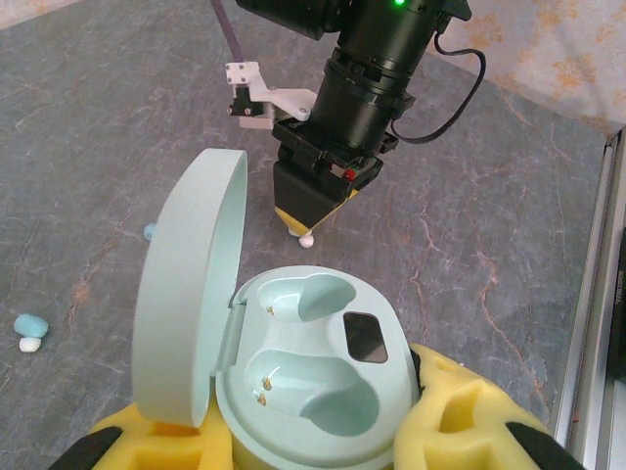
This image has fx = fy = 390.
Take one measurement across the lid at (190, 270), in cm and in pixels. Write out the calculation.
Physical size ≈ 4.9 cm
Opposite edges: (158, 420), (216, 150)
Size in pixels = √((216 − 158)² + (420 − 150)²) = 276 px
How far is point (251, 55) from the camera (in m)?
0.51
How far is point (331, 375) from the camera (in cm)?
7.7
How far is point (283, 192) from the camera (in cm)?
30.0
